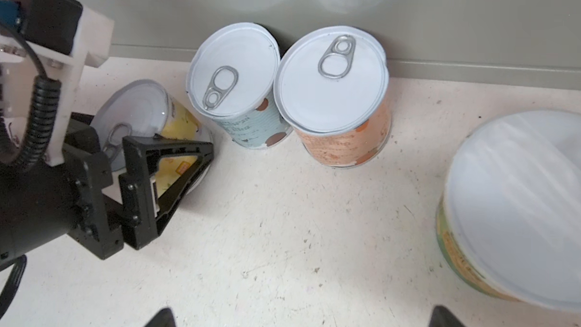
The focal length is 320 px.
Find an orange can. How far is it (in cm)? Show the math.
Location: (333, 87)
Edges: (275, 101), (386, 93)
Size in the image = √((386 - 275)² + (101 - 93)²) = 111 px
Actual size ≈ 7.1 cm
Distance from the camera = focal length × actual size / size in the image = 320 × 7.1 / 111 = 20.5 cm
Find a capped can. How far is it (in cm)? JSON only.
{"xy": [554, 213], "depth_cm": 12.6}
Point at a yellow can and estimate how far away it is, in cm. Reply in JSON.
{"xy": [148, 106], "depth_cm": 24.3}
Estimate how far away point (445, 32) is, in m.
0.206
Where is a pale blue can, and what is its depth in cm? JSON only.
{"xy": [234, 83], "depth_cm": 23.1}
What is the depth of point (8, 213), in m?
0.171
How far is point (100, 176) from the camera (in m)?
0.188
